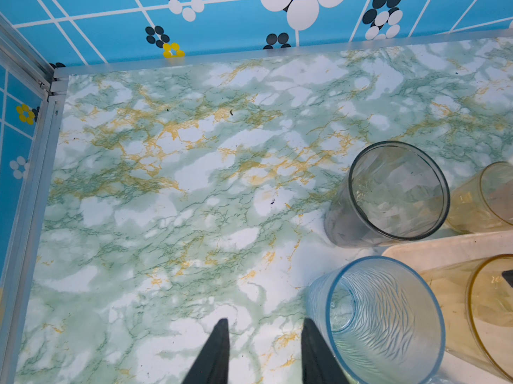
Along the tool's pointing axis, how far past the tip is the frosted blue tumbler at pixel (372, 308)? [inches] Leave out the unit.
4.7
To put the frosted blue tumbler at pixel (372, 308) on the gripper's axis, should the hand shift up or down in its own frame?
down
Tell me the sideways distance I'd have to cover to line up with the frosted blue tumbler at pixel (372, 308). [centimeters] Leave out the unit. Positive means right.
12.2
